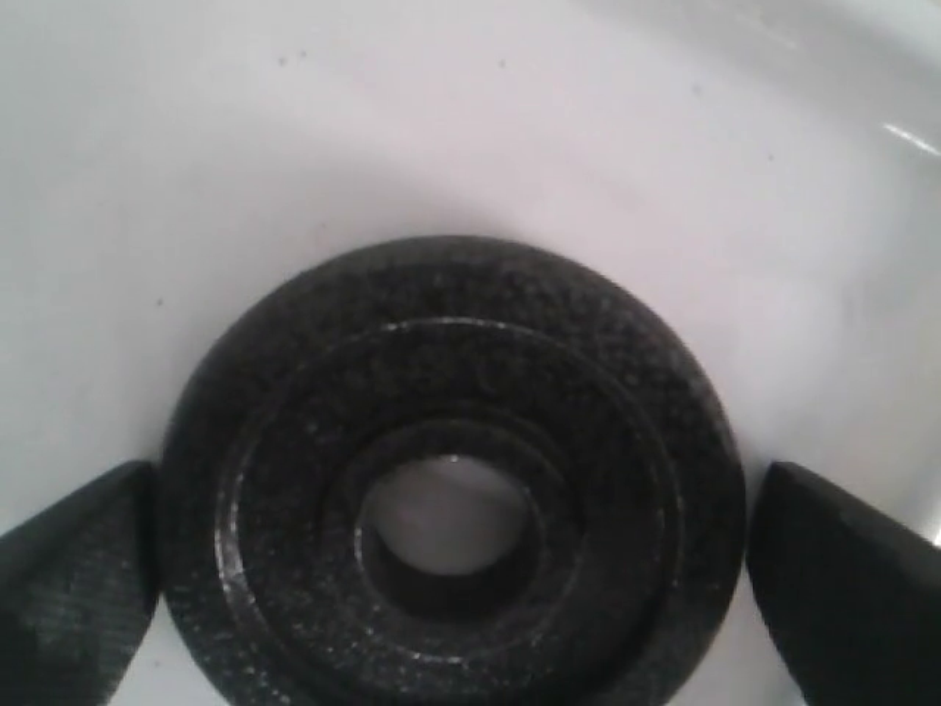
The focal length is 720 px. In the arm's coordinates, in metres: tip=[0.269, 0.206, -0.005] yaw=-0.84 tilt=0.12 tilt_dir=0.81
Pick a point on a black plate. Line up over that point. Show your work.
Black plate: at (588, 440)
Spot straight below the gripper: (465, 514)
Offset right in the picture ≈ 0.017 m
Offset up in the picture ≈ 0.019 m
Picture right, in the arm's axes = (cos(yaw), sin(yaw)) = (cos(-0.84), sin(-0.84)) = (0.667, -0.745)
Picture up, in the arm's axes = (-sin(yaw), cos(yaw)) = (0.745, 0.667)
Move = offset right × picture right + offset up × picture up = 0.017 × (0.667, -0.745) + 0.019 × (0.745, 0.667) = (0.025, 0.000) m
Target = tip + move = (0.269, 0.206) + (0.025, 0.000) = (0.294, 0.206) m
Distance to move = √(0.025² + 0.000²) = 0.025 m
Lined up already (within 0.02 m)? 0.025 ≥ 0.02, so no
